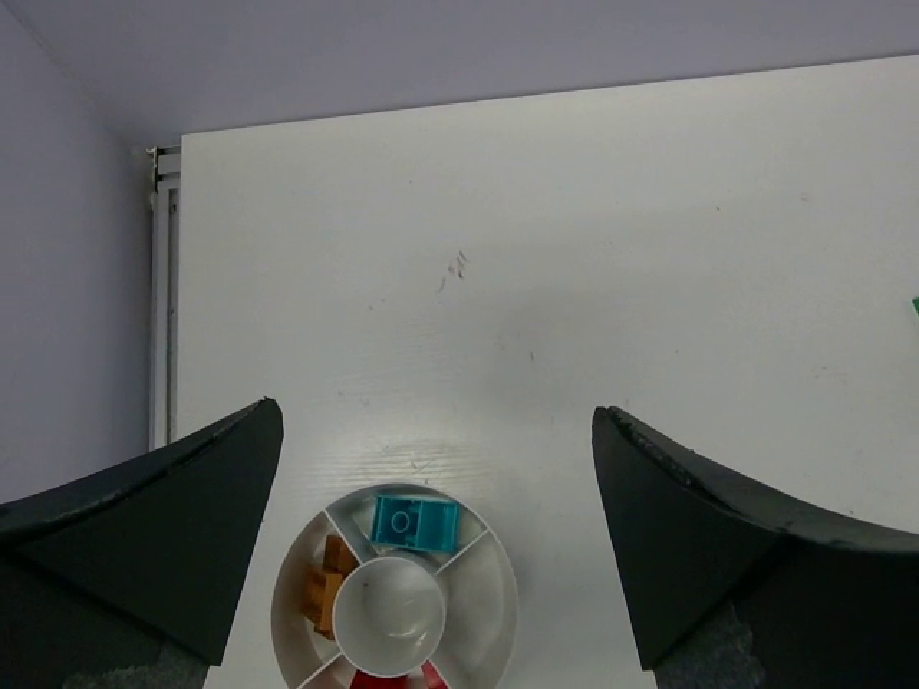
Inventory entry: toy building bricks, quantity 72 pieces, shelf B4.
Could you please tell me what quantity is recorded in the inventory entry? The recorded quantity is 72 pieces.
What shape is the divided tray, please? Round
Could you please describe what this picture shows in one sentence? A pair of dark gripper fingers is above a white tabletop, with a round divided tray holding colourful pieces near the bottom of the view.
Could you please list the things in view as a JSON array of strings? ["white tabletop", "divided tray", "teal block", "orange-brown blocks", "red pieces", "gripper fingers", "metal rail", "wall", "green object at the right edge"]
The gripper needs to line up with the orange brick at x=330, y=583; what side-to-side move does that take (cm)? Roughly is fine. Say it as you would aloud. left seven centimetres
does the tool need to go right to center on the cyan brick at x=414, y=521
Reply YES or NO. NO
